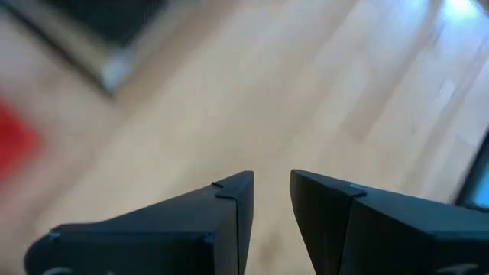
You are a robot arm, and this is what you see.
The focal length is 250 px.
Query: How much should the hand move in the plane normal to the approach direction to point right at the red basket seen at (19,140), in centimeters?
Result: Move 28.5 cm to the left and 4.5 cm down.
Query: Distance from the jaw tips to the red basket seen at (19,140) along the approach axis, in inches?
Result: Still 7.1 in.
